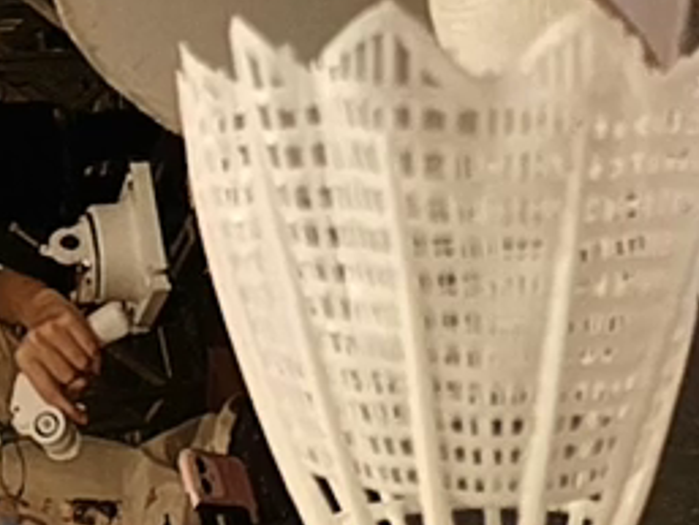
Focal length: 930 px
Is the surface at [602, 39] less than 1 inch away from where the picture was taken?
no
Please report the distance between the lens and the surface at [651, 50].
3 inches
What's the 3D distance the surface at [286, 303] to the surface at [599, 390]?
1 inch
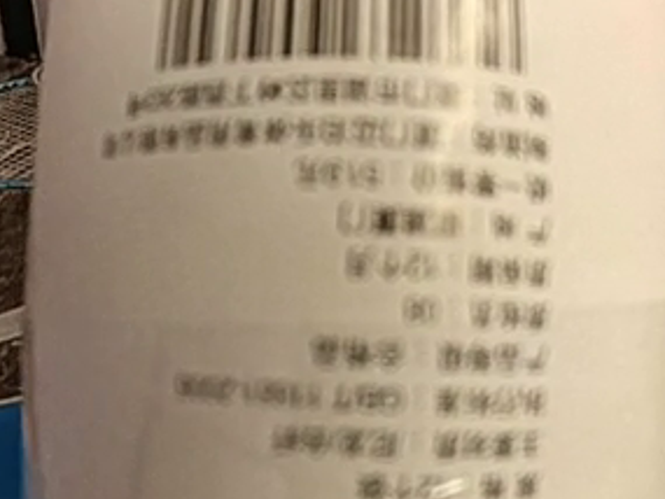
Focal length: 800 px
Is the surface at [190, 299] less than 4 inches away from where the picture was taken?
yes
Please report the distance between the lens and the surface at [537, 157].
2 inches
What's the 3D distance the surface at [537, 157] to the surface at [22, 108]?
29 inches
